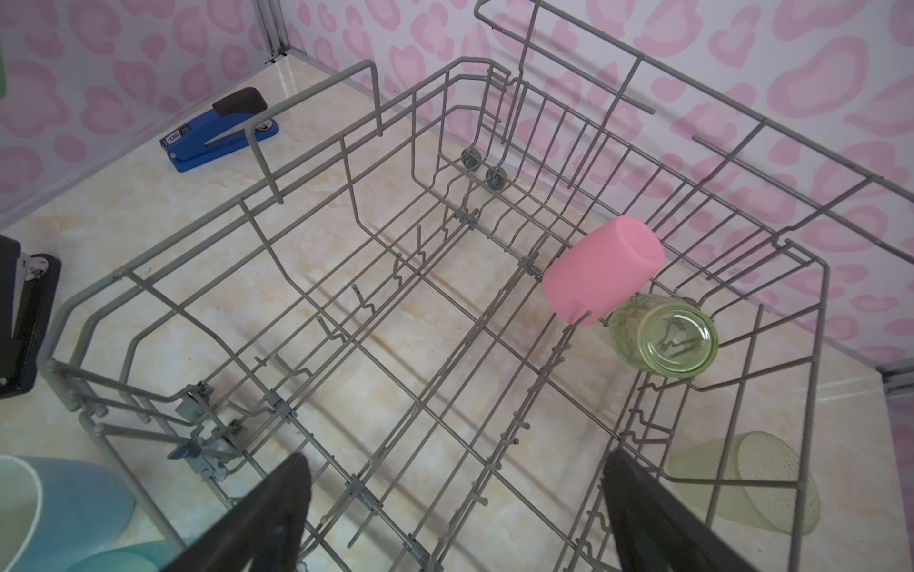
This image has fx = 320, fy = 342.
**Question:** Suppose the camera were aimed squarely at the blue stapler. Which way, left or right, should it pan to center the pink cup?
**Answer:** right

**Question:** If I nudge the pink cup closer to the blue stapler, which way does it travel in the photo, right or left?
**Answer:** left

